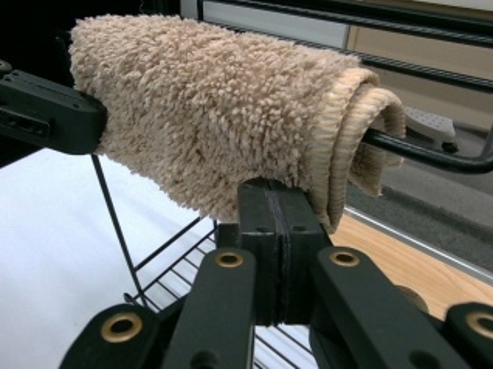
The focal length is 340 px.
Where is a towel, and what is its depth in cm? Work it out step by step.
Pixel: (219, 113)
Opposite edges: (209, 216), (250, 33)
Size in pixels = √((250 − 209)² + (216 − 33)²) = 188 px
Real size ≈ 7.3 cm
Depth = focal length × real size / size in pixels = 340 × 7.3 / 188 = 13.2 cm
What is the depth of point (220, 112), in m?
0.12
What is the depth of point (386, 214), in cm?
127.4
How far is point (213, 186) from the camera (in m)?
0.13
